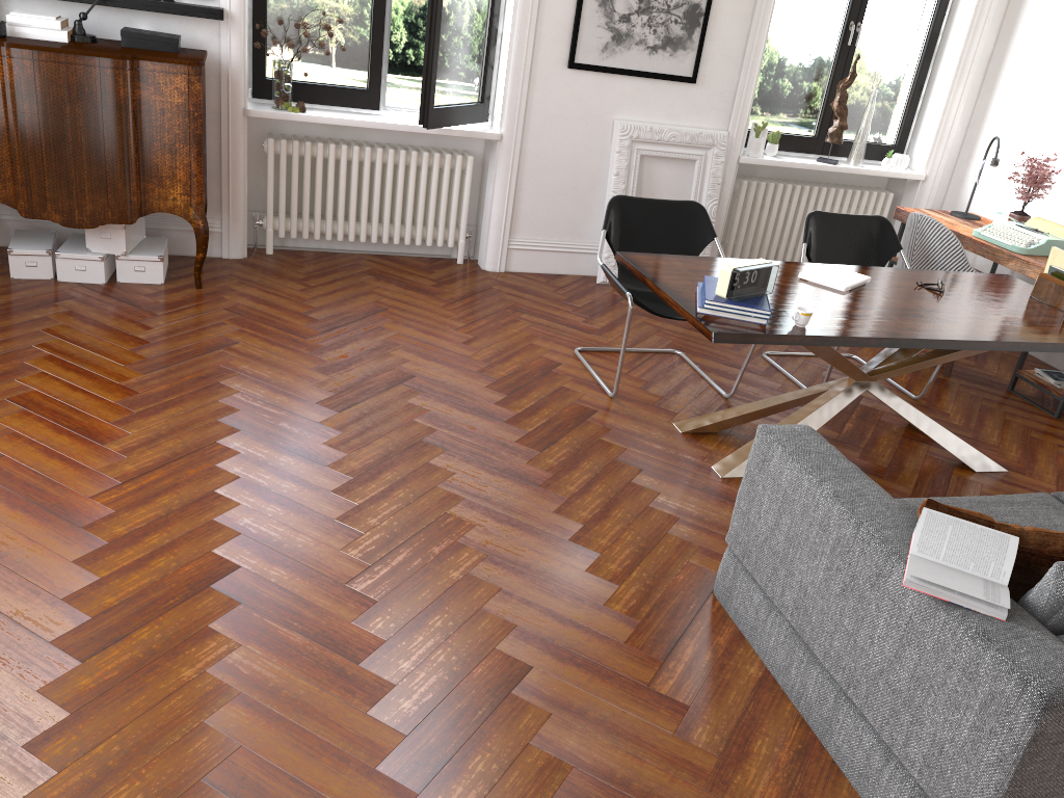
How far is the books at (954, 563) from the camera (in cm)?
220.1
